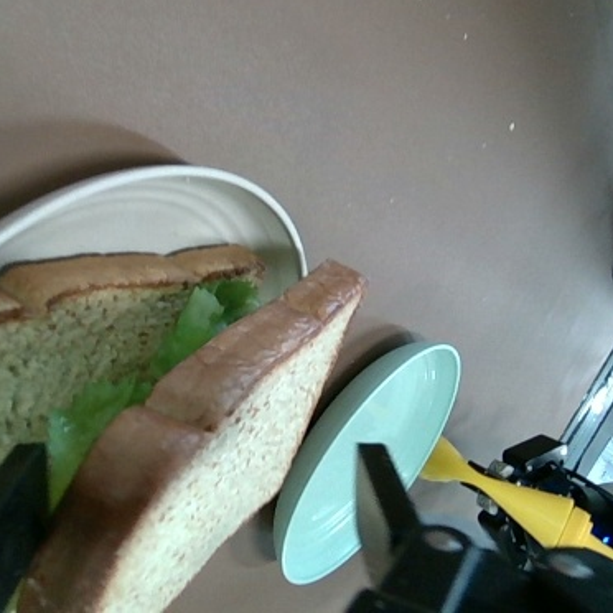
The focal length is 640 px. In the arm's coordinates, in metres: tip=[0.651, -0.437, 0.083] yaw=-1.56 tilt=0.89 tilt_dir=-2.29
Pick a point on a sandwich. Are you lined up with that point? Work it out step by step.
Sandwich: at (144, 457)
Spot straight below the gripper: (203, 466)
Gap right in the image ≈ -0.017 m
Gap up in the image ≈ 0.021 m
Image right, in the arm's axes = (cos(yaw), sin(yaw)) = (cos(-1.56), sin(-1.56)) = (0.011, -1.000)
Image up, in the arm's axes = (-sin(yaw), cos(yaw)) = (1.000, 0.011)
Move = gap right × image right + gap up × image up = -0.017 × (0.011, -1.000) + 0.021 × (1.000, 0.011) = (0.021, 0.017) m
Goal = tip + move = (0.651, -0.437) + (0.021, 0.017) = (0.672, -0.420) m
Length of the move = √(0.021² + 0.017²) = 0.027 m
Lined up (within 0.02 m)? 0.027 ≥ 0.02, so no
